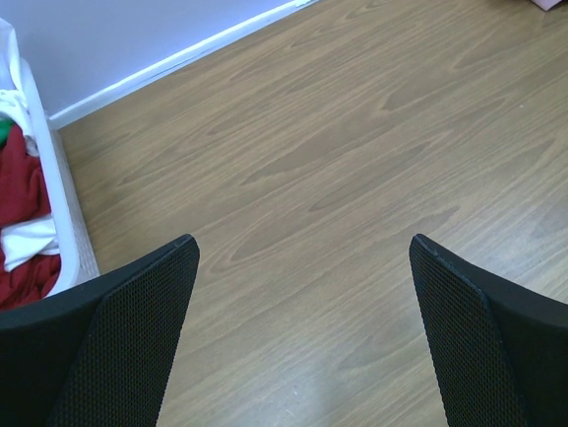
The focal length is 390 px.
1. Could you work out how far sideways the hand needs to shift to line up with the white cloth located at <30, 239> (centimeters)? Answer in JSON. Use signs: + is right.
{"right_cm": -28.0}
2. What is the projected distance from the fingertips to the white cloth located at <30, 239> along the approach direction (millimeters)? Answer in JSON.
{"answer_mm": 129}
